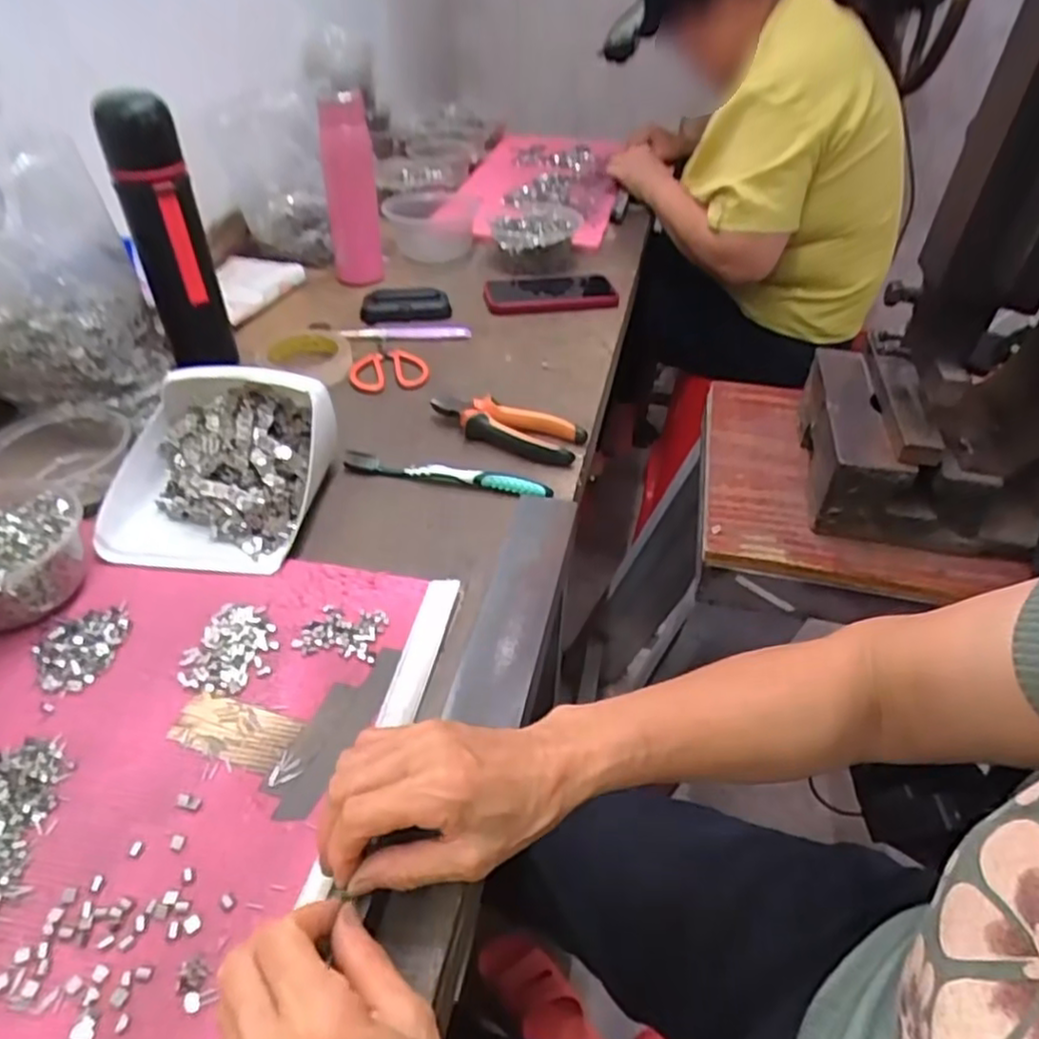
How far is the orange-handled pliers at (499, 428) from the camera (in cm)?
66.2
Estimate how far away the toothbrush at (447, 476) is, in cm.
61.5
